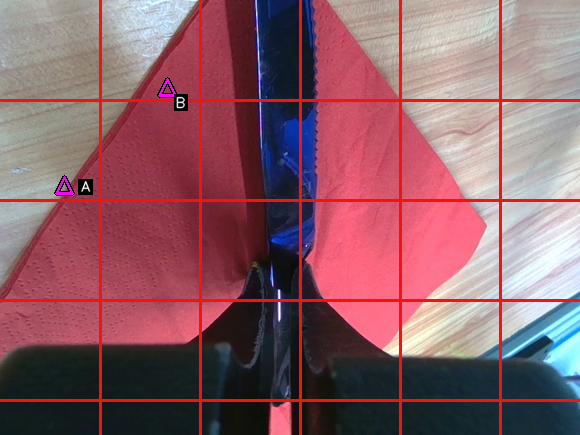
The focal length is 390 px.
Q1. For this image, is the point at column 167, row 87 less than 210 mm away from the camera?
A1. yes

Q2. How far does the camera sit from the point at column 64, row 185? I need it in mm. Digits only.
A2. 101

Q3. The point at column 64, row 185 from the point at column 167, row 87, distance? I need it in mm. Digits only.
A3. 37

